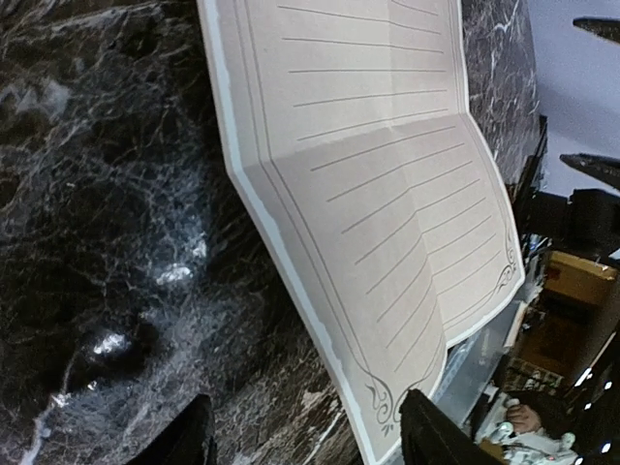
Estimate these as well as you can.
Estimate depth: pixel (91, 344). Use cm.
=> roughly 8.4 cm
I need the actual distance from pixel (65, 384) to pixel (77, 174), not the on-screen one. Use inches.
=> roughly 2.6 in
